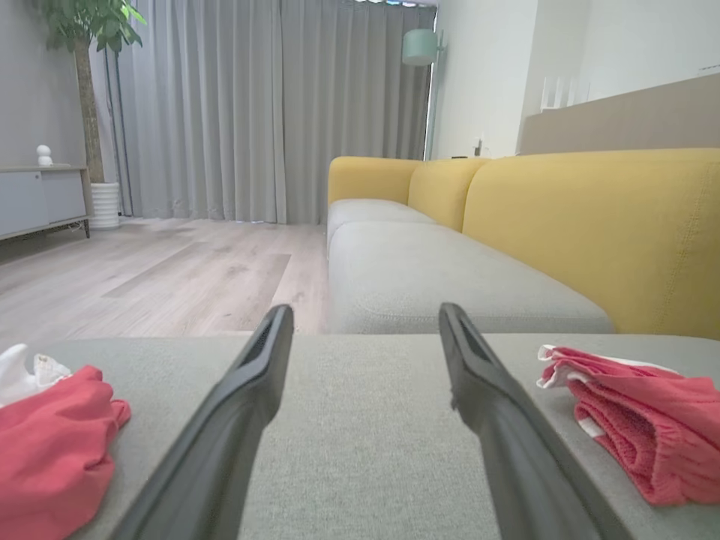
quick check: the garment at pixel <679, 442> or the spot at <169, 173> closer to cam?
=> the garment at pixel <679, 442>
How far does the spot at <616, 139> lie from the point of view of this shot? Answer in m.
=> ~1.244 m
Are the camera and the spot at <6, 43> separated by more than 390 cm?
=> no
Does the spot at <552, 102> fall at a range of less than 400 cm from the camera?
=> yes
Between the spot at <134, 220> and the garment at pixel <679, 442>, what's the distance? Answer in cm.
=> ~401.7 cm
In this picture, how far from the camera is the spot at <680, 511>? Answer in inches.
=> ~9.1 in
